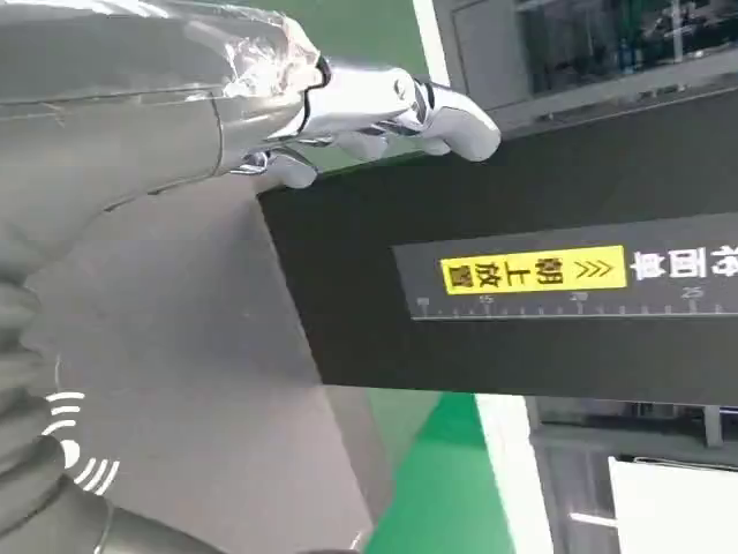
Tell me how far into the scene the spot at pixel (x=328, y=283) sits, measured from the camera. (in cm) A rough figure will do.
31
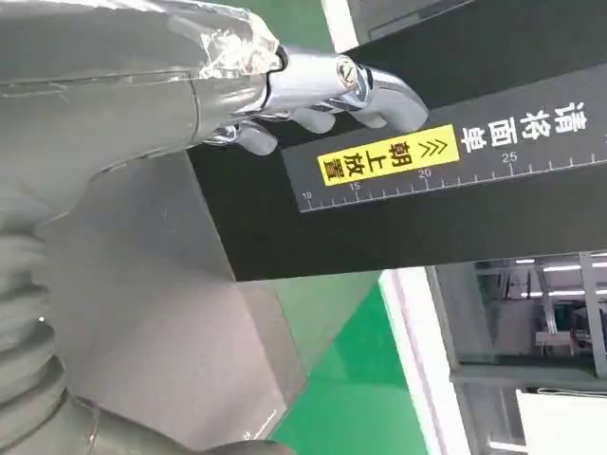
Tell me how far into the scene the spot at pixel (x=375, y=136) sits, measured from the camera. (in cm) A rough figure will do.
24
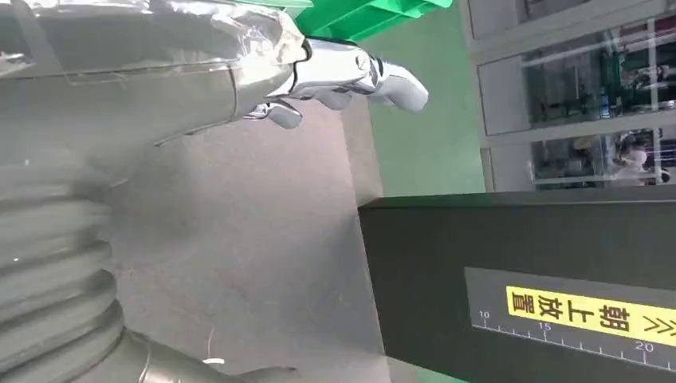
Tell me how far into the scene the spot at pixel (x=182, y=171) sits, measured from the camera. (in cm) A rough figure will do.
18
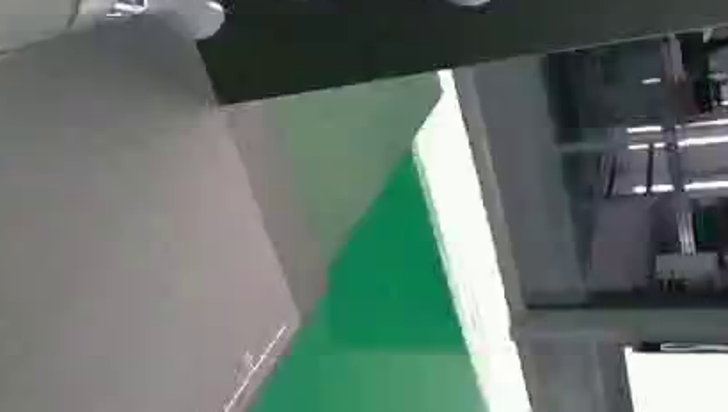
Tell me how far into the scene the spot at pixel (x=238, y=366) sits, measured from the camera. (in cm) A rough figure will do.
39
